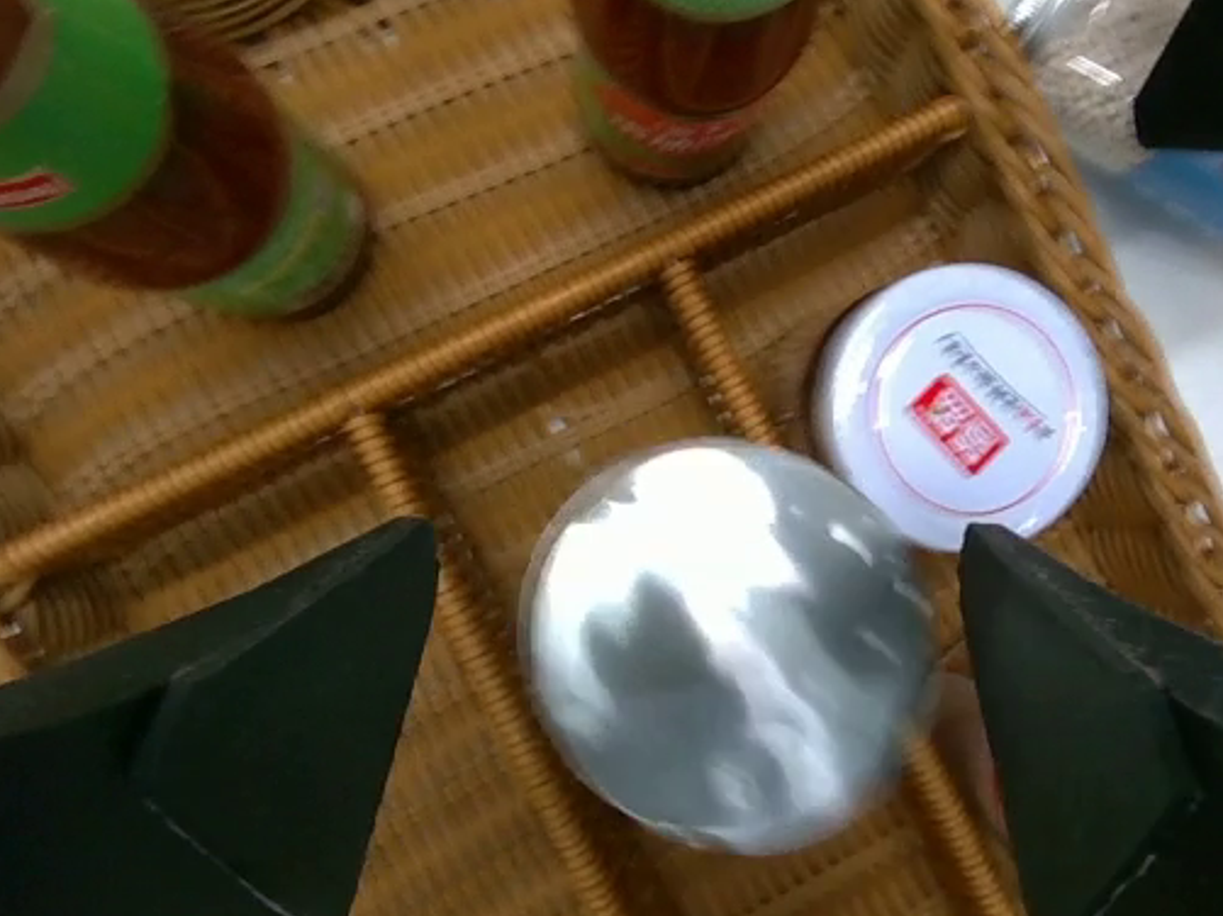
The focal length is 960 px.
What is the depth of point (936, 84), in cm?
26.0
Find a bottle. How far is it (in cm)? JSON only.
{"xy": [130, 152], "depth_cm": 13.9}
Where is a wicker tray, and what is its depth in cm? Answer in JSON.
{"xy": [554, 317], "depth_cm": 23.1}
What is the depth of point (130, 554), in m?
0.260
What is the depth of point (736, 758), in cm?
13.8
